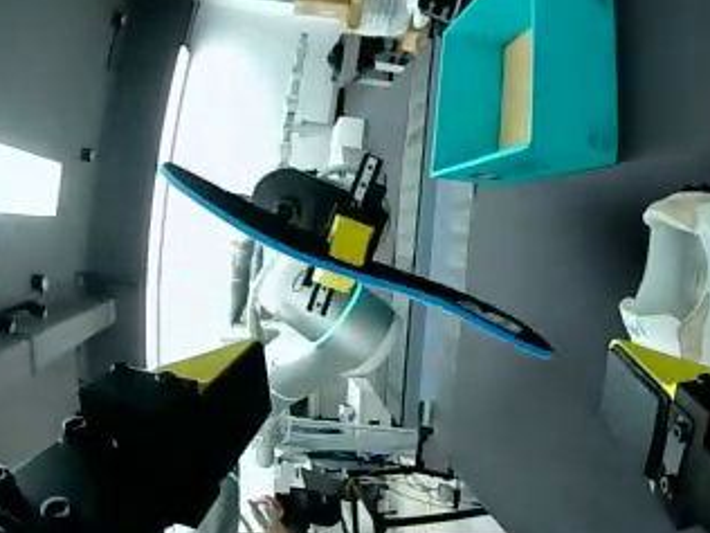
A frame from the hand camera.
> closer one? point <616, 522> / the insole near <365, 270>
insole near <365, 270>
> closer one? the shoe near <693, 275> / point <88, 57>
shoe near <693, 275>
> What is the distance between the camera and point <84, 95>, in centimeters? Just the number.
399.1
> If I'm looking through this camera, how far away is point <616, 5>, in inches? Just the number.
20.0
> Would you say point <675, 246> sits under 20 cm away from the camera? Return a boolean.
false
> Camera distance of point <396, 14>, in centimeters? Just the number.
260.5
